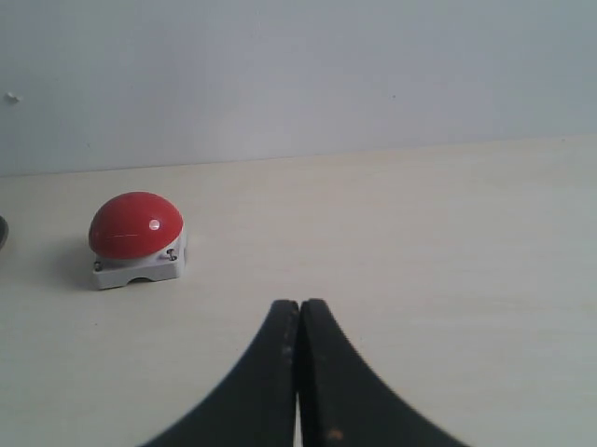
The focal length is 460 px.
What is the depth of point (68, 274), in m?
0.485
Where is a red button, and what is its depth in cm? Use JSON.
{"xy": [136, 226], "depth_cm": 43.6}
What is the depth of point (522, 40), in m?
0.584
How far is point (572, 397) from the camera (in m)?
0.308
